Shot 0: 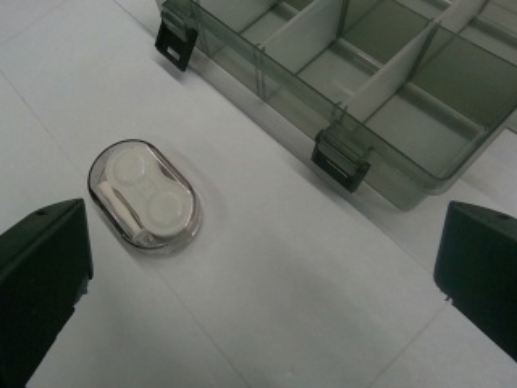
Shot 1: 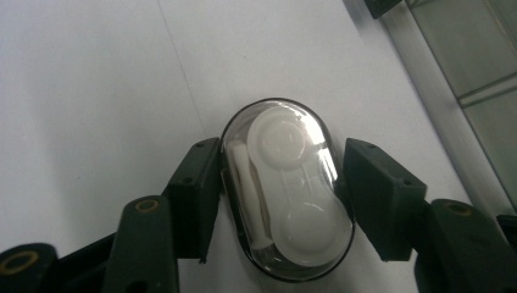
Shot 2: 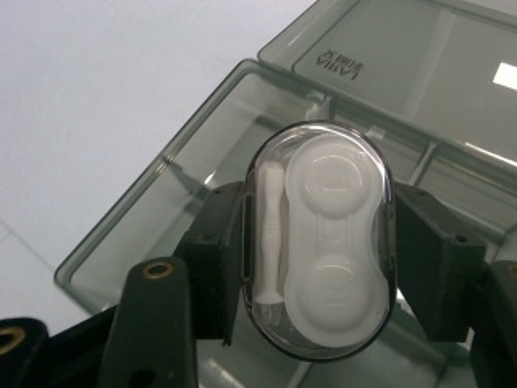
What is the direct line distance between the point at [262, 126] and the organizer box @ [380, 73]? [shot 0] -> They're about 6.7cm apart.
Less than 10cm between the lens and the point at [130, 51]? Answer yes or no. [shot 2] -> No
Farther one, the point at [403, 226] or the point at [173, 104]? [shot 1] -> The point at [173, 104] is deeper.
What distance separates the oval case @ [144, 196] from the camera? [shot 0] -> Estimated at 16.6cm.
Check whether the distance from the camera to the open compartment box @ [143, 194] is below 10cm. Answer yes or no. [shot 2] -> No
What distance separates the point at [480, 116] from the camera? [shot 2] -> It's about 18.2cm away.
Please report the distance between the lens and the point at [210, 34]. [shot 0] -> Depth: 18.3cm.
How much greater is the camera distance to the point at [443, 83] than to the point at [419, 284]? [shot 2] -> My estimate is 11.8cm.
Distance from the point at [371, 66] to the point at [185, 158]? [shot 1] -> 8.9cm
